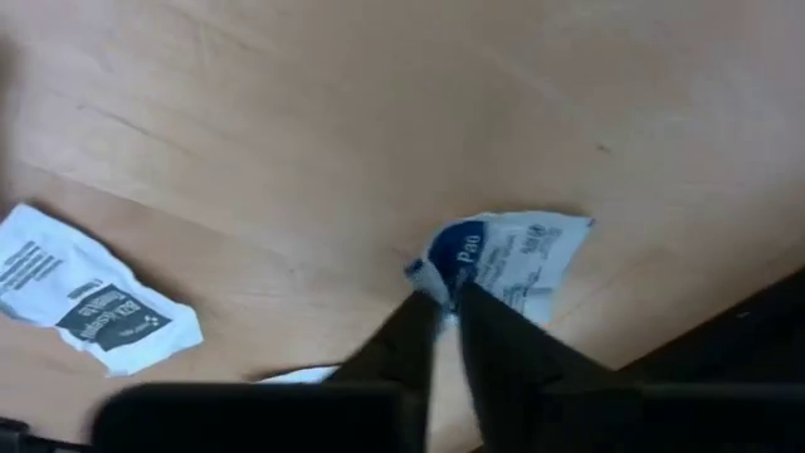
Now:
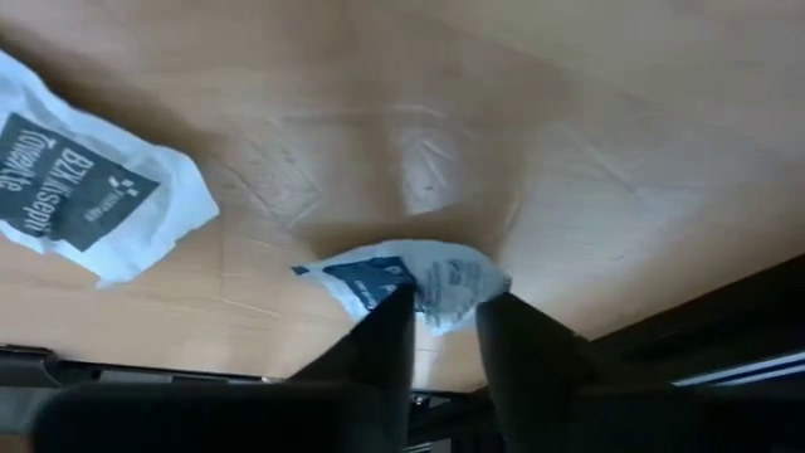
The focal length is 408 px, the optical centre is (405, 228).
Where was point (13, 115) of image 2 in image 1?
[106, 284]
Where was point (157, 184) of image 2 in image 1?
[170, 320]
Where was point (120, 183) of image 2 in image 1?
[150, 318]
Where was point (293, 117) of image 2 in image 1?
[254, 294]
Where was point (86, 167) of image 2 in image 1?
[134, 309]
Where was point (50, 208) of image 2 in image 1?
[101, 325]
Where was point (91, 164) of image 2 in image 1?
[138, 308]
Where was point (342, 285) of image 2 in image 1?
hidden
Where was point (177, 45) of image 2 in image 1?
[200, 261]
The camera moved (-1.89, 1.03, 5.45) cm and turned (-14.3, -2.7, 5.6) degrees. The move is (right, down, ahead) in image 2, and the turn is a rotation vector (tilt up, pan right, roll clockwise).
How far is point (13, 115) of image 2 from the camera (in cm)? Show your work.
In image 1: (106, 284)
Lens distortion: small
With the camera's turn undone = (106, 284) rotated by (14.3, 2.7, -5.6) degrees = (139, 208)
Parallax in x = 139 − 13 = 126 px
Pixels from centre = 139 − 405 = -266 px
Depth = (focal length × move right − pixels from centre × move ahead) / parallax = (408 × (-1.89) − (-266) × 5.45) / 126 = (-771.12 − (-1449.7)) / 126 = 678.58 / 126 = 5.4 cm
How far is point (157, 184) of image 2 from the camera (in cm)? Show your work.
In image 1: (170, 320)
Lens distortion: small
With the camera's turn undone = (170, 320) rotated by (14.3, 2.7, -5.6) degrees = (206, 236)
Parallax in y = 236 − 184 = 52 px
Pixels from centre = 236 − 228 = 8 px
Depth = (focal length × move down − pixels from centre × move ahead) / parallax = (408 × 1.03 − 8 × 5.45) / 52 = (420.24 − 43.6) / 52 = 376.64 / 52 = 7.2 cm
